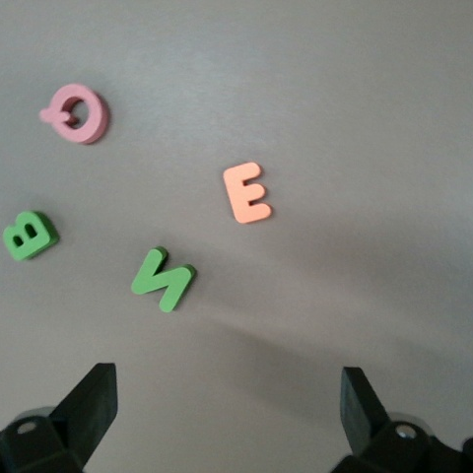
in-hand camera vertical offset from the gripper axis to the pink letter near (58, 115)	Up 130 mm.
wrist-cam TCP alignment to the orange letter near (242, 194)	Right 4 mm / up 83 mm.
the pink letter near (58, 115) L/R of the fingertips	Left.
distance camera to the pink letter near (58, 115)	222 mm.
